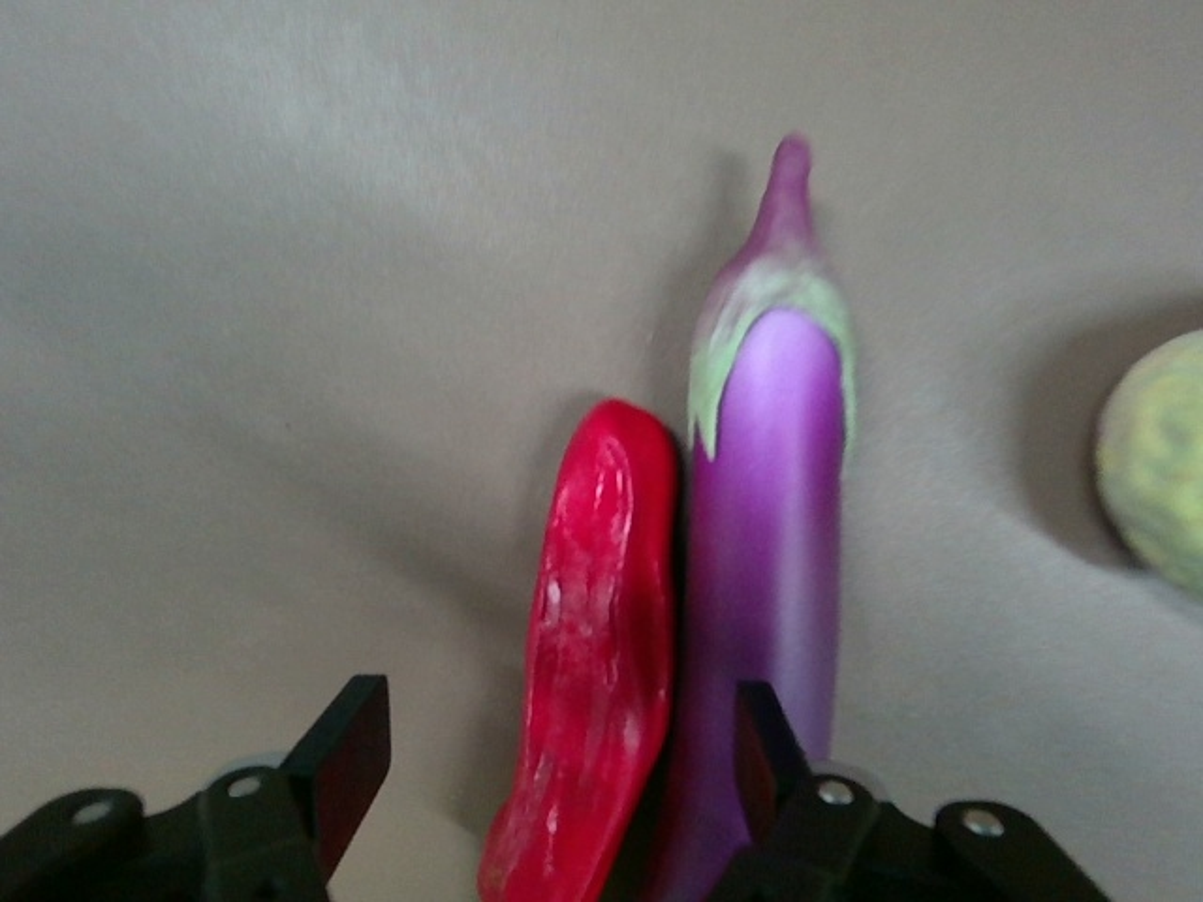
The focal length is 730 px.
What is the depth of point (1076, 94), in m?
0.18
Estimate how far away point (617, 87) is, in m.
0.18
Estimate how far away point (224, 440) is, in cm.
20.2
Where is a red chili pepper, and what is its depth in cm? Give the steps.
Pixel: (598, 637)
Endpoints: (526, 646), (672, 674)
Apparent size = √((672 − 526)² + (674 − 646)²) = 149 px
Real size ≈ 3.5 cm
Distance = focal length × real size / apparent size = 730 × 3.5 / 149 = 17.1 cm
